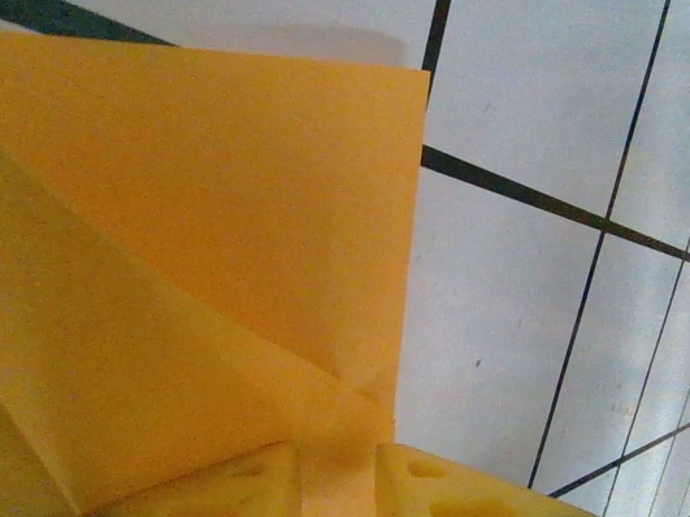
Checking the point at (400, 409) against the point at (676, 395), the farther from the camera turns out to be the point at (676, 395).
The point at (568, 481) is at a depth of 20.0 centimeters.
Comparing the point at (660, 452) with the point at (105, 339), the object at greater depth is the point at (660, 452).
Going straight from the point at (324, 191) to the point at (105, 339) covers 3.9 centimeters.
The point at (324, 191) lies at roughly 8.2 centimeters from the camera.
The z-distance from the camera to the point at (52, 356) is 5.9 centimeters.
